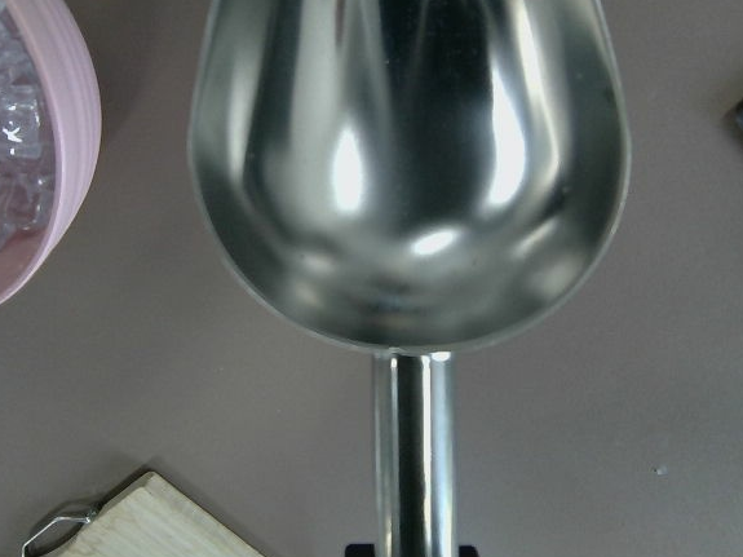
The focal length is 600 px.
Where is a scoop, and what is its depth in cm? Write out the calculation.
Position in the image: (407, 145)
Edges: (228, 254), (600, 254)
Apparent size = 600 - 228 = 372 px
Physical size ≈ 8.3 cm
Depth = focal length × physical size / apparent size = 600 × 8.3 / 372 = 13.4 cm
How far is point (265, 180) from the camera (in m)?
0.132
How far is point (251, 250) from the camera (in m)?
0.128
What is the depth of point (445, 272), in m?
0.124
